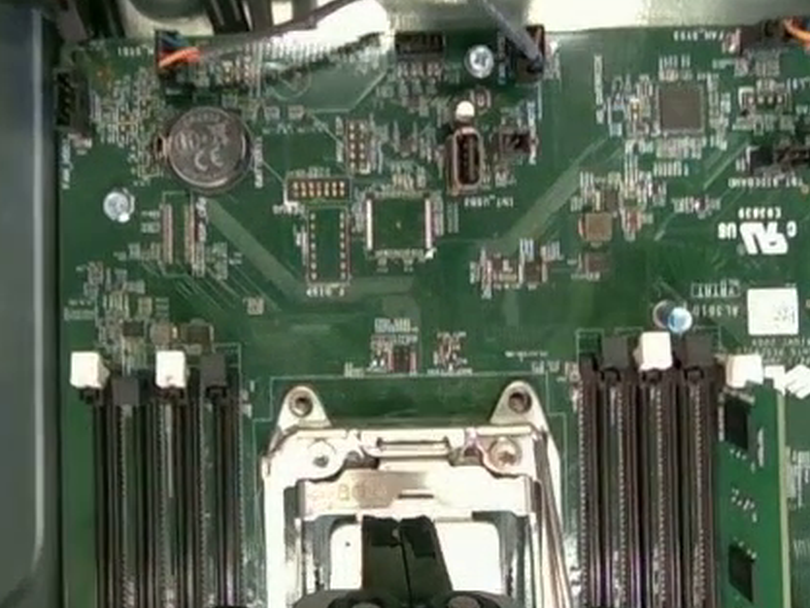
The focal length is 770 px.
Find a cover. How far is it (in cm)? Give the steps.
Pixel: (405, 469)
Edges: (263, 511), (560, 506)
Size in pixels = √((560 - 263)² + (511 - 506)²) = 297 px
Actual size ≈ 7.5 cm
Depth = focal length × actual size / size in pixels = 770 × 7.5 / 297 = 19.4 cm
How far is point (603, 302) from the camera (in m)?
0.198
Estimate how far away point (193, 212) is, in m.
0.200
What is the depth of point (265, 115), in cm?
20.0
